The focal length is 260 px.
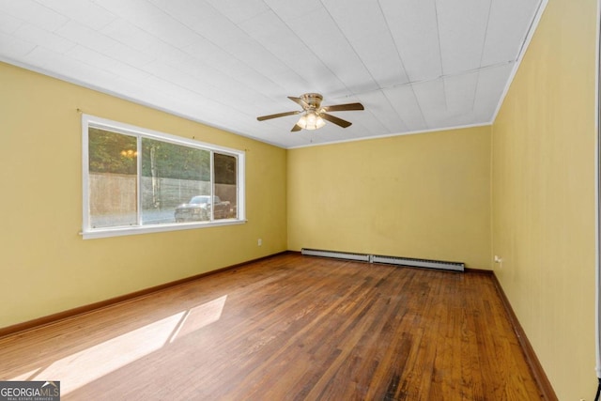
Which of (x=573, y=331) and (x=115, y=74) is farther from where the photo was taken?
(x=115, y=74)

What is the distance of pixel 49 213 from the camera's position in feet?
8.54

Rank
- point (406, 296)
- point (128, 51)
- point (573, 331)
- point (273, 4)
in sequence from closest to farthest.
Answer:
point (573, 331) → point (273, 4) → point (128, 51) → point (406, 296)

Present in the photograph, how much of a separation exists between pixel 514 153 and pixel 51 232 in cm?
472

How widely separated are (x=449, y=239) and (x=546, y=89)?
3360 mm

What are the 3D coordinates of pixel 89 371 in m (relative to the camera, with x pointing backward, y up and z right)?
(-1.87, -1.24, -1.53)

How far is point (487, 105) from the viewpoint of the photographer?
346cm

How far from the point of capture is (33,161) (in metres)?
2.50

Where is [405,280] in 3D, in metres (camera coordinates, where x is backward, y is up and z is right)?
(-4.00, -1.24, 1.63)

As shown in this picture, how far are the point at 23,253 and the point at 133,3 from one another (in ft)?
8.16

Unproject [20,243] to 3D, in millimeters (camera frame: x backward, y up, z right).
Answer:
(-2428, -407, -2642)

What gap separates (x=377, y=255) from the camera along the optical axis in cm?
510

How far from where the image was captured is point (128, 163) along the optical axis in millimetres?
3318

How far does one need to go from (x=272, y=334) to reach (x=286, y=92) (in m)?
2.57

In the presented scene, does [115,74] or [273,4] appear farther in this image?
[115,74]

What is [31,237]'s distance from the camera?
8.18 feet

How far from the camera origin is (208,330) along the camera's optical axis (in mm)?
2475

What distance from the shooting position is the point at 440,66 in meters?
2.44

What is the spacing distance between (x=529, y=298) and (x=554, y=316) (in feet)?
2.08

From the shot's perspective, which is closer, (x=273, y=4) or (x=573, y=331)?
(x=573, y=331)

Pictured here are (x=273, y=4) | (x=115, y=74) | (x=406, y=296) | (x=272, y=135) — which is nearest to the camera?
(x=273, y=4)

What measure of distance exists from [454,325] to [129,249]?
12.4 feet

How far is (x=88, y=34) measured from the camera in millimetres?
1968
